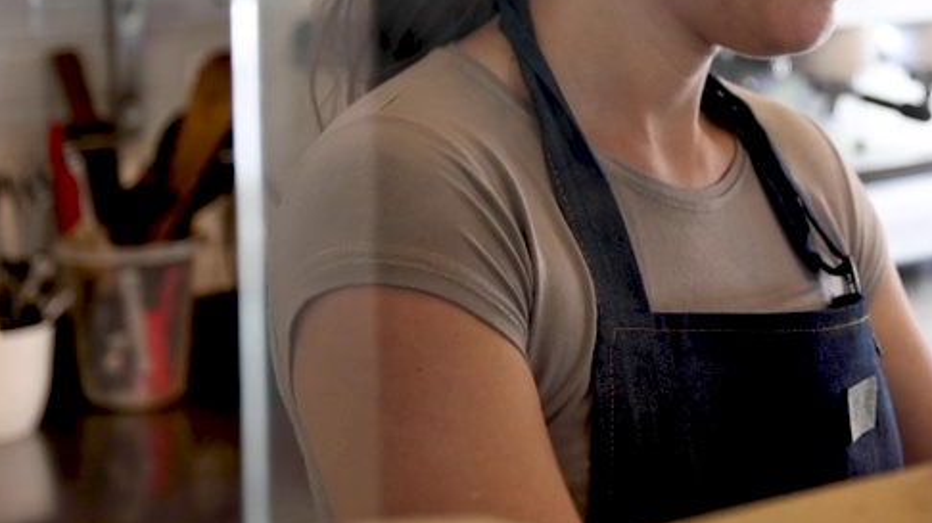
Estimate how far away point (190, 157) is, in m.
2.91
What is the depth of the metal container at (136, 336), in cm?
274.2
